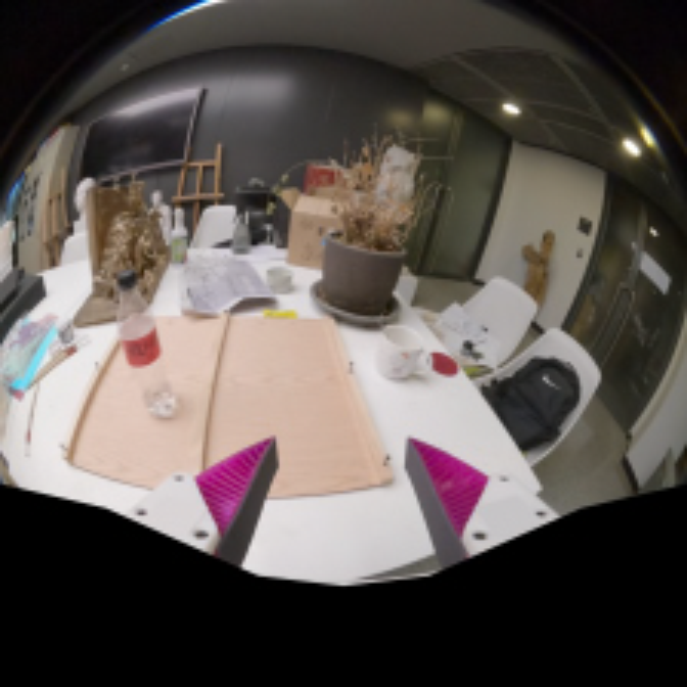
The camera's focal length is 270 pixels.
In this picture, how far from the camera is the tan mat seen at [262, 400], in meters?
0.447 m
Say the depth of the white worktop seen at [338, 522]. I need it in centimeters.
29.7 cm
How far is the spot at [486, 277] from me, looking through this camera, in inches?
150.1 in
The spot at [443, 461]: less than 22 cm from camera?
Yes
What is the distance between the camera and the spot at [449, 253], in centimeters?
351.4 cm
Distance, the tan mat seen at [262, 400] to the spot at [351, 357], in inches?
9.0 in
